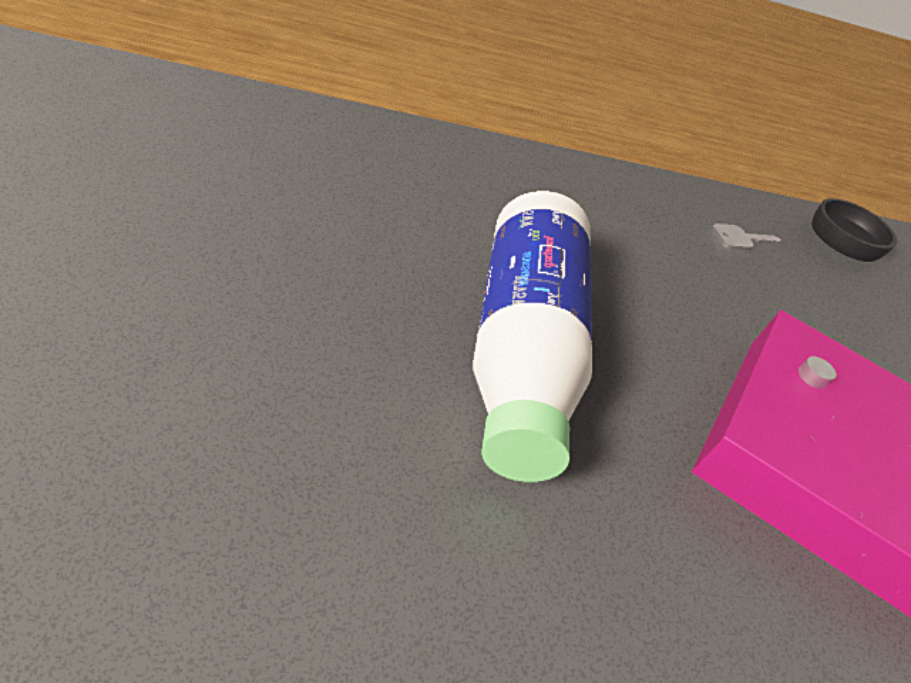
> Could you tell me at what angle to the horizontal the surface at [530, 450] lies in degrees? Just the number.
90
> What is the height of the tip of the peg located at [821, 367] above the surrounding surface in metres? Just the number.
0.007
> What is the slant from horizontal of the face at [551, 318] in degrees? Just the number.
1
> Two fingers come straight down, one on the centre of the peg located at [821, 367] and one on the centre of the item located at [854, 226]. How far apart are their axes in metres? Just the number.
0.208
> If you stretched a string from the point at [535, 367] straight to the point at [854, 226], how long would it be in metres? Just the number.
0.348
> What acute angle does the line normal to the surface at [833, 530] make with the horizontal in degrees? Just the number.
0
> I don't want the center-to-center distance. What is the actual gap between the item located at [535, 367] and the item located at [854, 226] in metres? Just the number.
0.212
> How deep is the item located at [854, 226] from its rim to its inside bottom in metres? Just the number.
0.011
